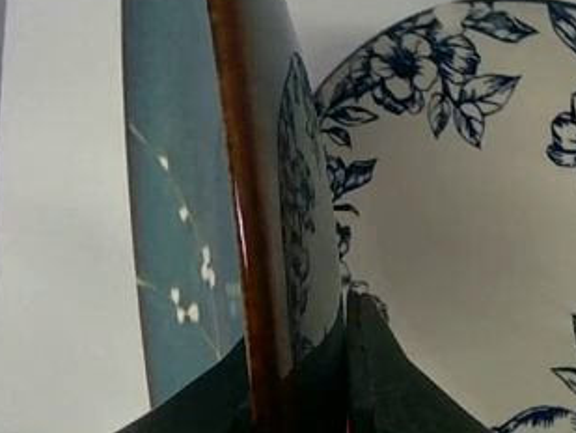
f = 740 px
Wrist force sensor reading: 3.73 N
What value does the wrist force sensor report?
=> The wrist force sensor reports 3.73 N.
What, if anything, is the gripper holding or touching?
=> The gripper is holding a teal, brown-rimmed object that resembles a plate.
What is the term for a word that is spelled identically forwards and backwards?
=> Such a word is called a palindrome.
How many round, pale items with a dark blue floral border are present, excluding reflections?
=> There is one such item.
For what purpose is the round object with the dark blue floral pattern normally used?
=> Serving or eating food
Range to the point at <271, 277> in cm? Use a full sentence.
=> The z-distance from the camera to the point at <271, 277> is 8.5 cm.
What distance separates the floral plate @ <573, 228> from the camera in cm? Use a full sentence.
=> The distance between the lens and the floral plate @ <573, 228> is 23.6 cm.
Tell me the distance between the floral plate @ <573, 228> and the point at <453, 228>. Use cm. Use a full sentence.
=> From the floral plate @ <573, 228> to the point at <453, 228> it is 4.7 cm.
